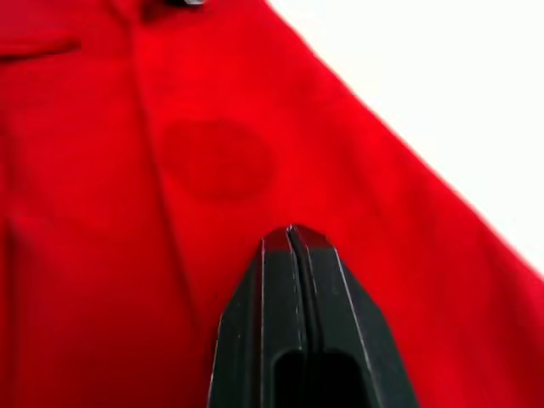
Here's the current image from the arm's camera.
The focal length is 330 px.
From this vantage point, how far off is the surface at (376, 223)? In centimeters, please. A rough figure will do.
Maybe 11 centimeters.

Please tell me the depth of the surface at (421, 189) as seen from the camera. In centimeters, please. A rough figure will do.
It's 11 centimeters away.

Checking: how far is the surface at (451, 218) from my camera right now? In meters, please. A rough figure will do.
Estimated at 0.10 meters.

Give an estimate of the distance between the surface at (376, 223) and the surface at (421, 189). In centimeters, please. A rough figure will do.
Estimated: 2 centimeters.

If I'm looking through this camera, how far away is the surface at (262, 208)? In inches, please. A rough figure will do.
I'd estimate 4 inches.

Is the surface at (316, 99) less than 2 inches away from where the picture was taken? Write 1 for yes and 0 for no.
0

